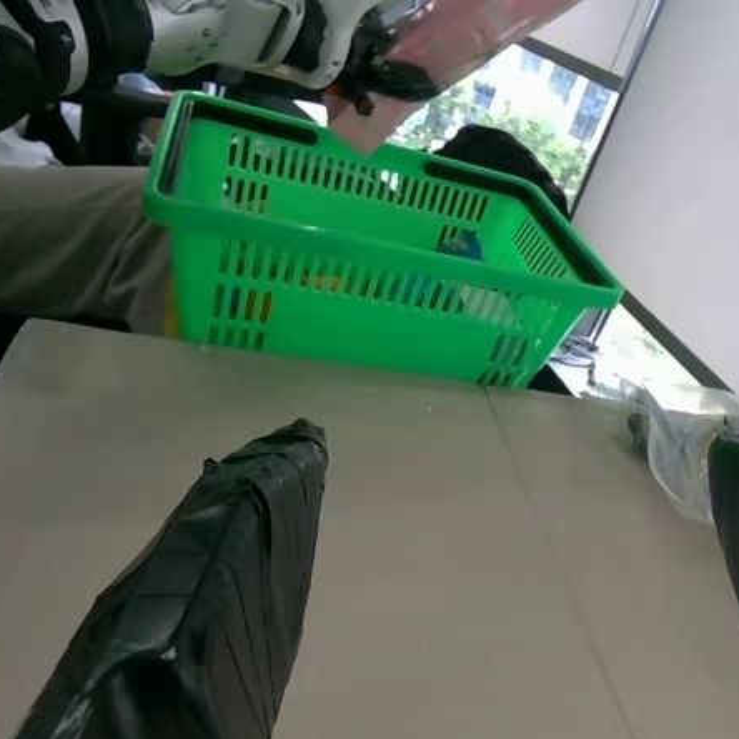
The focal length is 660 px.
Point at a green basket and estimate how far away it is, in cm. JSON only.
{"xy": [330, 270], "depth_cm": 48.7}
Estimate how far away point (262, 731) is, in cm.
7.2
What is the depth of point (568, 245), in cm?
67.1
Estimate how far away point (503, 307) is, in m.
0.562
